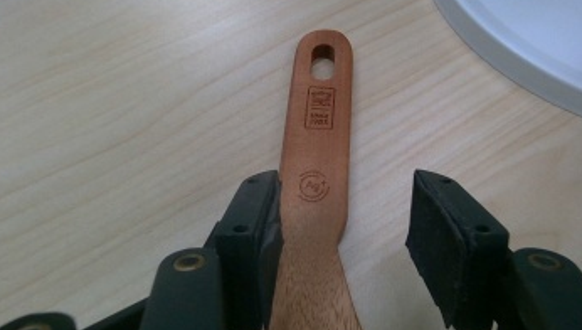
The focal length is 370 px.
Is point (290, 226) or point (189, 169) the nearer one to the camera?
point (290, 226)

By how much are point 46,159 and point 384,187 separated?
132mm

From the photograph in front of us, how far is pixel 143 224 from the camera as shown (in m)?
0.13

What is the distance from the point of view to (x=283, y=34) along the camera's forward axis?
174 mm

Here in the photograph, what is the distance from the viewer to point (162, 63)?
0.17 meters

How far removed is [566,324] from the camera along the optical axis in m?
0.05

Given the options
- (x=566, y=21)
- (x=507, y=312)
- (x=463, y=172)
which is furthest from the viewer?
(x=566, y=21)

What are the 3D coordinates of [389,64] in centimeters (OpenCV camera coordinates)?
(4.4, -4.5, 16.3)

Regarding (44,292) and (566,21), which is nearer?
(44,292)

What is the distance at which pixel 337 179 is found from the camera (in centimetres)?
12.8

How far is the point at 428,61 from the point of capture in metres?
0.16

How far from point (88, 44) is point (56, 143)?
0.05 metres

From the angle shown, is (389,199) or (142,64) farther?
(142,64)

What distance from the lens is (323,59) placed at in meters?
0.16

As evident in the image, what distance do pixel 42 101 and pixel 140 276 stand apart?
0.301ft

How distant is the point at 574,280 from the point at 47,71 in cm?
20.0

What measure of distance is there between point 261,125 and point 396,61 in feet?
0.22

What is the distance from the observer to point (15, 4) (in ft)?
0.62

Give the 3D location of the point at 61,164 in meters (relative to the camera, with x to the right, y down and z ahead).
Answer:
(-0.089, 0.000, 0.146)

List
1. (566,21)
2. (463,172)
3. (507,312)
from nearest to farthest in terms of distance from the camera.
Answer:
1. (507,312)
2. (463,172)
3. (566,21)

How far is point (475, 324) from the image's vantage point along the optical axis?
6.9 cm

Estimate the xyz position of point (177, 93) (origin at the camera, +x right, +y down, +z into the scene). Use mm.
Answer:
(-48, -30, 160)

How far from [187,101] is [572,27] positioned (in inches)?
6.75
